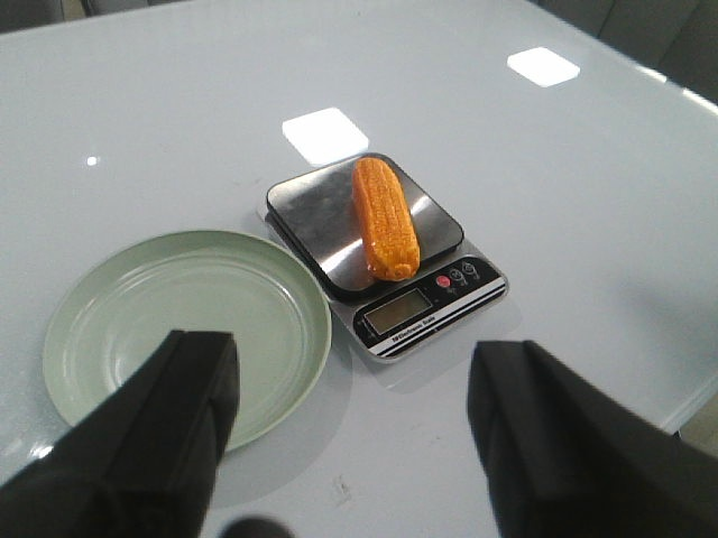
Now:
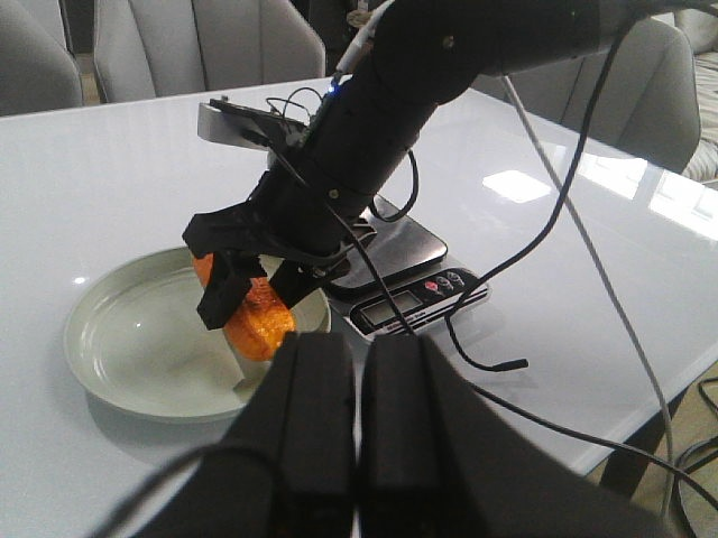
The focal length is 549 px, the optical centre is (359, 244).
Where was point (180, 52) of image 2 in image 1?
out of view
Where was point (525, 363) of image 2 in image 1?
hidden
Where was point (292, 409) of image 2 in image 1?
on the gripper
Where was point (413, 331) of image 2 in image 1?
[421, 341]
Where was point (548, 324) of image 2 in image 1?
[568, 322]
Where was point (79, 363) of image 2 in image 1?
[59, 388]
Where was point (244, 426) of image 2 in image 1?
on the gripper
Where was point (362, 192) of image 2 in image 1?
moved
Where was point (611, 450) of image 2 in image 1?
hidden
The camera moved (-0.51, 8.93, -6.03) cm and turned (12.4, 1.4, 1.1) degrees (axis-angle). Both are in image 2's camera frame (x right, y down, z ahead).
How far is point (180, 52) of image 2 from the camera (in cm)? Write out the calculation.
Same point in image 1: out of view, so can't triangulate
Estimated depth ≈ 116.7 cm
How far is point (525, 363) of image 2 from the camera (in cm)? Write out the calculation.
Same point in image 1: hidden, so can't triangulate
Estimated depth ≈ 46.1 cm
